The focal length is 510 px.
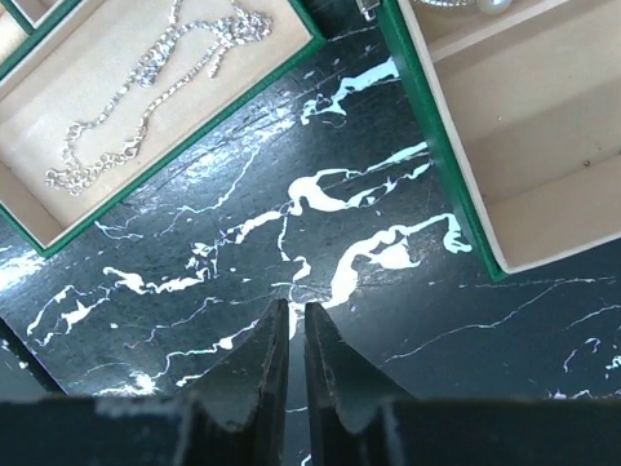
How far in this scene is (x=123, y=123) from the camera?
0.217 meters

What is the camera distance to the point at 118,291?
0.253 metres

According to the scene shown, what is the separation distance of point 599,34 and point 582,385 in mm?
168

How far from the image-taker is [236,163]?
0.737 ft

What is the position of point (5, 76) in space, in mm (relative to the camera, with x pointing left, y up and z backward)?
(119, 61, -195)

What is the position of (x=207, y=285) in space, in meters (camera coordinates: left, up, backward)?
(0.051, -0.026, -0.249)

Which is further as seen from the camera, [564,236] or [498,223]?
[498,223]

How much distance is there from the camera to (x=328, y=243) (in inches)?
9.30

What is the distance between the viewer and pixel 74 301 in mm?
257

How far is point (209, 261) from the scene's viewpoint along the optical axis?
244 millimetres

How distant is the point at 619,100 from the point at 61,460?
0.748 feet

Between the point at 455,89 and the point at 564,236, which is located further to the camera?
the point at 455,89

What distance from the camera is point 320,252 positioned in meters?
0.238

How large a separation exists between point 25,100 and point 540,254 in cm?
21.5

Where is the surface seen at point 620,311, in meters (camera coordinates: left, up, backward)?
(-0.147, -0.038, -0.241)

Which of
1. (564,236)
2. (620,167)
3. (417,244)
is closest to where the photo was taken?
(564,236)

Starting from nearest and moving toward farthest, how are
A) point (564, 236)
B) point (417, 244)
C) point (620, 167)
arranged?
point (564, 236) → point (620, 167) → point (417, 244)

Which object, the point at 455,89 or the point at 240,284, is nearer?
the point at 455,89

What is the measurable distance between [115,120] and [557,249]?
181 mm

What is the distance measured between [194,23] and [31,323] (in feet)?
0.584

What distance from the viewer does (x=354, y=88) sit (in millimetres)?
210

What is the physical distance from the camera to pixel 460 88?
0.663 feet
